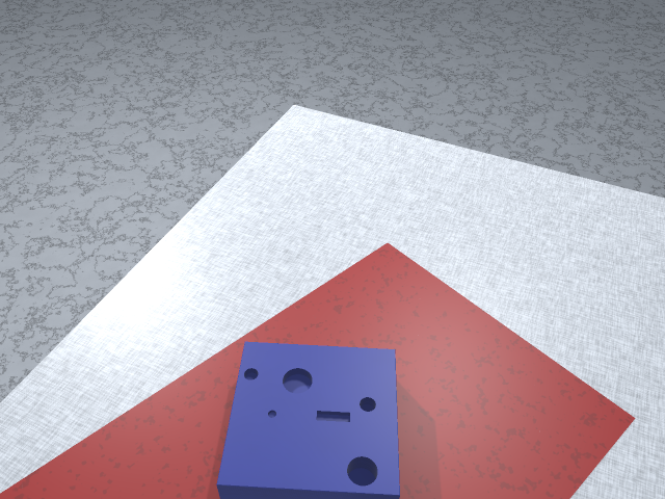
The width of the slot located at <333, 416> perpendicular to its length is 1.1 cm.
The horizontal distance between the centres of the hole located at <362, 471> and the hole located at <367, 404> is 7.5 cm.
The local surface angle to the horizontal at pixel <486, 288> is 0°.
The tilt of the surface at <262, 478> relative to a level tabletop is 0°.
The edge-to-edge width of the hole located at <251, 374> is 1.6 cm.
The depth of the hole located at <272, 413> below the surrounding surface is 0.4 cm.
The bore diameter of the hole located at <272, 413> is 0.9 cm.
